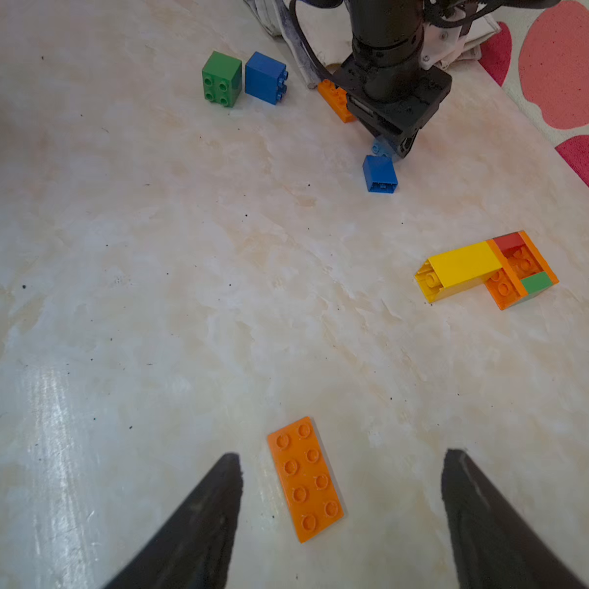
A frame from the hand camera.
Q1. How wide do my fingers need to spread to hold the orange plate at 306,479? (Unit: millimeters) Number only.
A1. 33

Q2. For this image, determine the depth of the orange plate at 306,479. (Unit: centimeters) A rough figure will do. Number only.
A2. 22

